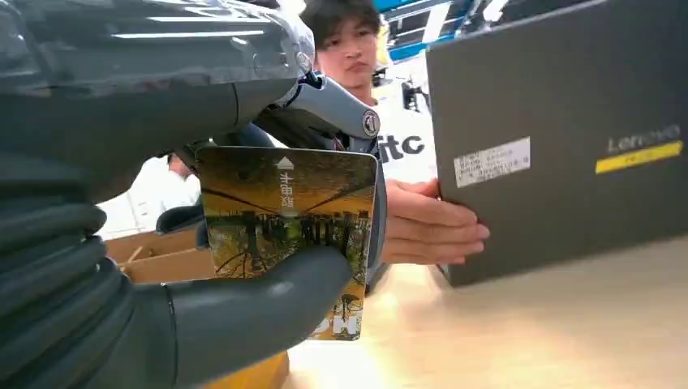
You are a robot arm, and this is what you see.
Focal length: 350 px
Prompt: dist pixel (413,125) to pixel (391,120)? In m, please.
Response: 0.059 metres

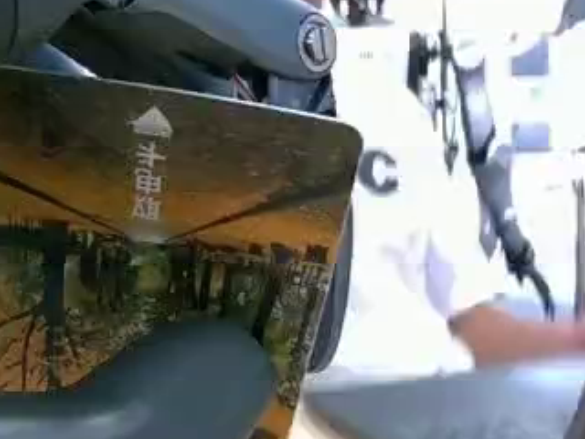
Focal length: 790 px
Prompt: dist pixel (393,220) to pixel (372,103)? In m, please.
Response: 0.146 metres

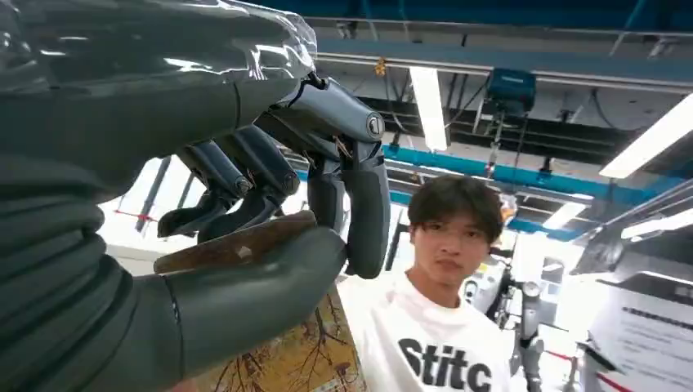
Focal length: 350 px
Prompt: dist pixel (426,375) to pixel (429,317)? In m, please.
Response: 0.116 metres

